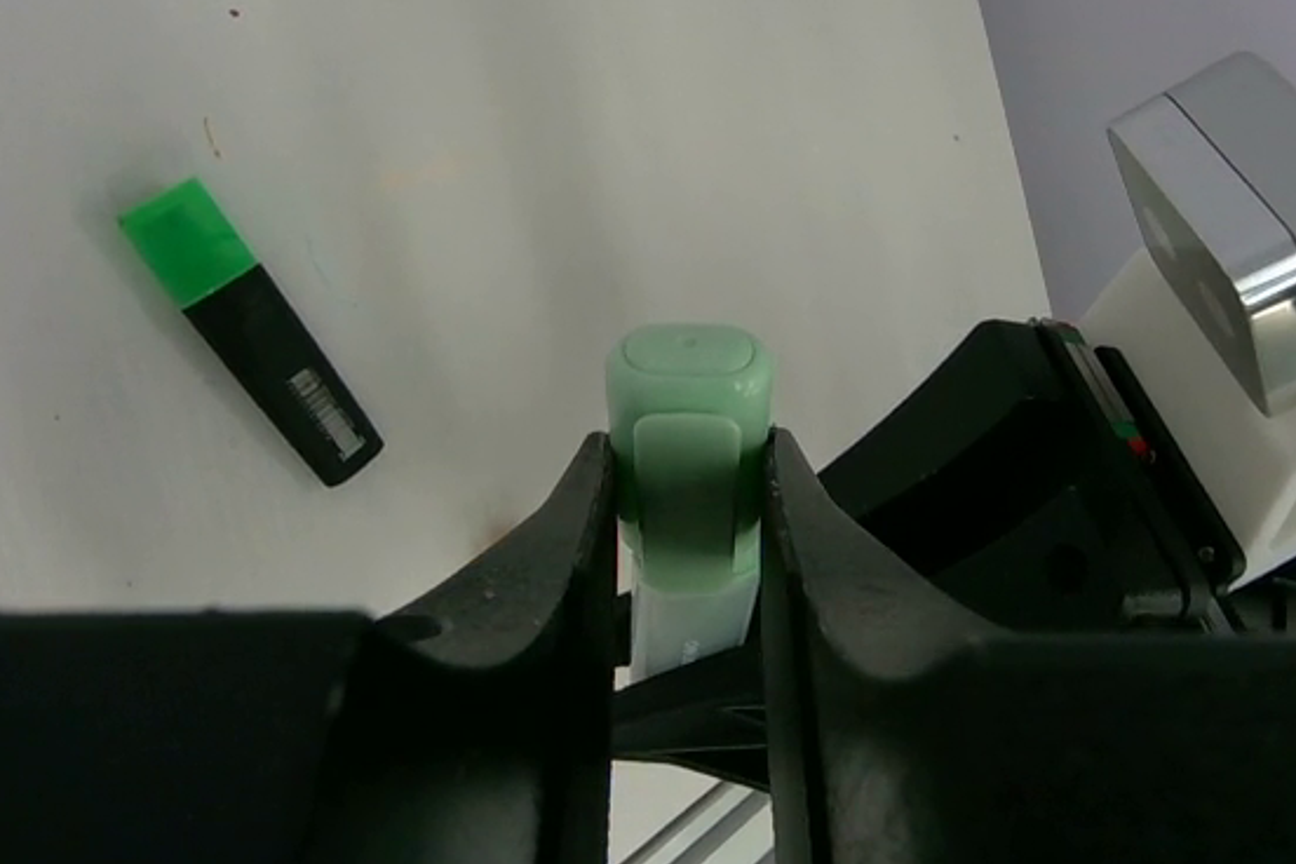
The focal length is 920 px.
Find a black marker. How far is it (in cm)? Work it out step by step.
Location: (266, 346)
Opposite edges: (155, 199), (356, 474)
Size in pixels = √((356 − 155)² + (474 − 199)²) = 341 px
True size ≈ 10.4 cm
Distance from the camera = focal length × true size / size in pixels = 920 × 10.4 / 341 = 28.1 cm
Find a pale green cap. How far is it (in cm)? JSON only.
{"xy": [691, 400], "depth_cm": 12.9}
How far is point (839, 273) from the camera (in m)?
0.525
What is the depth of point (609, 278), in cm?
40.5
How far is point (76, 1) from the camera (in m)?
0.273
